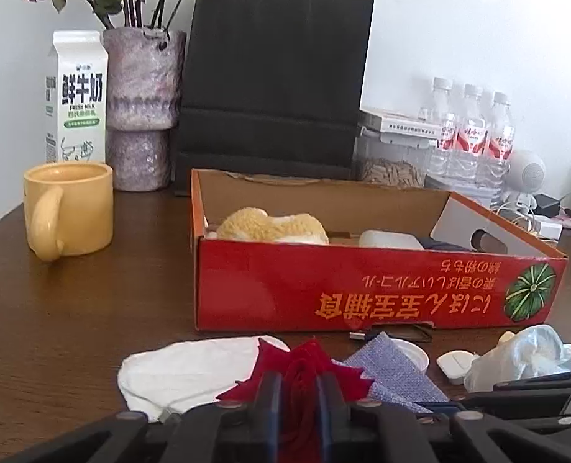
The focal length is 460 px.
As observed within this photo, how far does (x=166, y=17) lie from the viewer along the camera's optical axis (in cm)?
66.0

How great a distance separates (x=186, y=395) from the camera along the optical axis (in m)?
0.243

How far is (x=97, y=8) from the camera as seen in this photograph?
558mm

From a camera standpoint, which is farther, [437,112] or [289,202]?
[437,112]

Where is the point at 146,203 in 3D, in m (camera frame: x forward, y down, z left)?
(0.619, -0.041, 0.190)

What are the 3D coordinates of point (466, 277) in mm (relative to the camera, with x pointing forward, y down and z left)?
(349, 35, -144)

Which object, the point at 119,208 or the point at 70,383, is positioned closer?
the point at 70,383

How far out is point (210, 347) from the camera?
0.288m

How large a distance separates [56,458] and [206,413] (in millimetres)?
34

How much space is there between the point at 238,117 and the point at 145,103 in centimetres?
13.4

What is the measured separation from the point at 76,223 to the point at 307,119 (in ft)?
1.202

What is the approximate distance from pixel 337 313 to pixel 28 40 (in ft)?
2.307

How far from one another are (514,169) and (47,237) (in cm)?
75.9

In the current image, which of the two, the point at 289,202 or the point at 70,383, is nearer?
the point at 70,383

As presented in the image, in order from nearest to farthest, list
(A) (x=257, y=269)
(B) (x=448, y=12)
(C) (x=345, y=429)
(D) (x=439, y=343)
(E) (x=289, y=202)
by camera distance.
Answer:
(C) (x=345, y=429), (A) (x=257, y=269), (D) (x=439, y=343), (E) (x=289, y=202), (B) (x=448, y=12)

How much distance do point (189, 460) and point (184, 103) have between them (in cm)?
61.7

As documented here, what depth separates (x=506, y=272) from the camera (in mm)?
356

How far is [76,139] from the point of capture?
22.52 inches

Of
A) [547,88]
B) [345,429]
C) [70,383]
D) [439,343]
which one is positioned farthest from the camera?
[547,88]

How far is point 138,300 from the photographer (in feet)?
1.188

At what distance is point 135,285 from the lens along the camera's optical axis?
1.267 feet

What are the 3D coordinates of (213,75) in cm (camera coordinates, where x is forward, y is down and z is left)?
(62.5, -22.1, 10.2)

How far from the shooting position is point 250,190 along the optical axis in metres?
0.525
